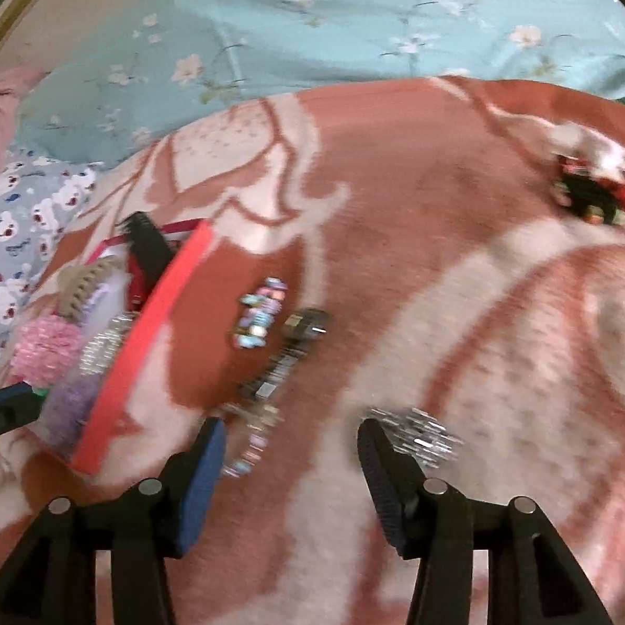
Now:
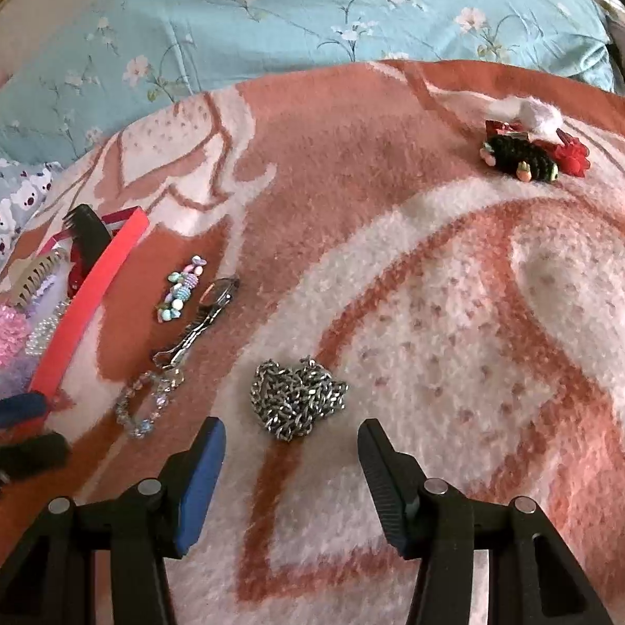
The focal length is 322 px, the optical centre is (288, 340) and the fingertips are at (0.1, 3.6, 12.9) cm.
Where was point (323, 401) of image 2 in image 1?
[435, 452]
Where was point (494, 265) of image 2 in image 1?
[572, 317]
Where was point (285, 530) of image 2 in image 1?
[395, 570]
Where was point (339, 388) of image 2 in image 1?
[451, 441]
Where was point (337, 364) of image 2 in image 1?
[439, 414]
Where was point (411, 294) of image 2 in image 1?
[504, 345]
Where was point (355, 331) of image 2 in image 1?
[455, 381]
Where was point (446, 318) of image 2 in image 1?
[534, 371]
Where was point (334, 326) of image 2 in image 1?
[434, 373]
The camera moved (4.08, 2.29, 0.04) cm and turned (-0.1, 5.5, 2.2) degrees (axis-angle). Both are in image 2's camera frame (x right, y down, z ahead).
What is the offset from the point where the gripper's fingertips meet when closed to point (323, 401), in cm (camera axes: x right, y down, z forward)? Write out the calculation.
Match in image 1: (435, 452)
Lens distortion: too large to triangulate
Estimated depth ~ 14.0 cm
Right of the camera = (x - centre x) * depth / focal length = (323 - 288) * 14.0 / 322 = 1.5 cm
Down from the camera = (y - centre y) * depth / focal length = (401 - 340) * 14.0 / 322 = 2.7 cm
From the fingertips = (right, down, depth) - fingertips = (1.5, 2.7, 14.0) - (0.1, 3.6, 12.9) = (1.4, -0.9, 1.1) cm
Would closing now pinch that exact spot? maybe
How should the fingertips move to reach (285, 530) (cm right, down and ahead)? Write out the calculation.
Match in image 1: (395, 570)
Lens distortion: too large to triangulate
Estimated depth ~ 11.2 cm
Right of the camera ~ -0.1 cm
Down from the camera ~ 7.5 cm
From the fingertips = (right, down, depth) - fingertips = (-0.1, 7.5, 11.2) - (0.1, 3.6, 12.9) = (-0.2, 3.9, -1.7) cm
Would closing now pinch that exact spot? no
